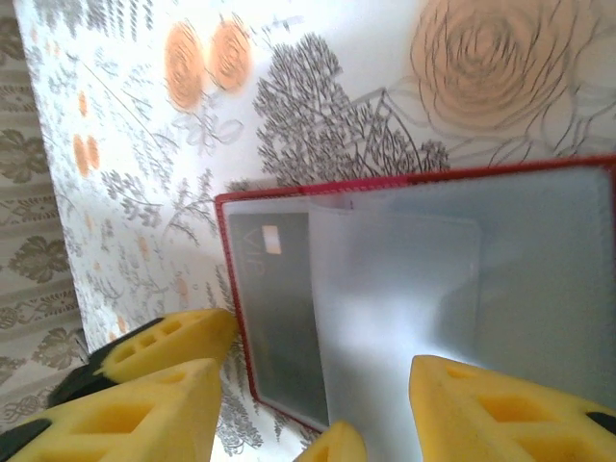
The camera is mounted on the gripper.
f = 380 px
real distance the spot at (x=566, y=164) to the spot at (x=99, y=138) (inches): 12.3
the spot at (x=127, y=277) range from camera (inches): 12.5
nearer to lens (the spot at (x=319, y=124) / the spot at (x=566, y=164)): spot at (x=566, y=164)
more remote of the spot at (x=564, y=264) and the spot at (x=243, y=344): spot at (x=243, y=344)
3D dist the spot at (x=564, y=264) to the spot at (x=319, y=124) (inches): 3.3
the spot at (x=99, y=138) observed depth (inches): 11.5
